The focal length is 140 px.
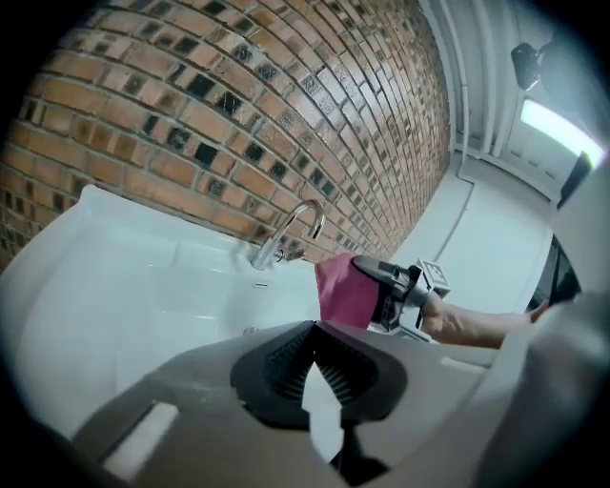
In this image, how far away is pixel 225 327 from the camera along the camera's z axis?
0.31 m

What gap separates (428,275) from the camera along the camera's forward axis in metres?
0.20

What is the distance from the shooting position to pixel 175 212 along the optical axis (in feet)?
0.91

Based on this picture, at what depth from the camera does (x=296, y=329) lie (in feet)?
0.29

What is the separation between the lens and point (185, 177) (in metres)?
0.25

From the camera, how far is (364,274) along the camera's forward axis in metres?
0.25

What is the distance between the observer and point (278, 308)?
454 mm

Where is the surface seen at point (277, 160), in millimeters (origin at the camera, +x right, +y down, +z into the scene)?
(-82, -233, 352)

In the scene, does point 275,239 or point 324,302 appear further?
point 275,239

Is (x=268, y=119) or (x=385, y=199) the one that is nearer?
(x=268, y=119)

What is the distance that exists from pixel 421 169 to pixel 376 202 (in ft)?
1.84

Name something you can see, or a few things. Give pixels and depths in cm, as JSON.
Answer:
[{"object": "cloth", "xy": [346, 289], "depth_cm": 25.1}, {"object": "faucet", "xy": [266, 253], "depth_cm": 41.1}]

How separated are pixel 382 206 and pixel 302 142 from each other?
1.982ft

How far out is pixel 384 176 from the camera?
0.62m

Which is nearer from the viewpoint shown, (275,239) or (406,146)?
(275,239)

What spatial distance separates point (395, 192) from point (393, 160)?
0.21 meters

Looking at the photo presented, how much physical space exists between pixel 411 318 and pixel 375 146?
2.026ft

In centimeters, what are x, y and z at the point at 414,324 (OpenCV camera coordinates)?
(16.0, 11.8, 17.2)
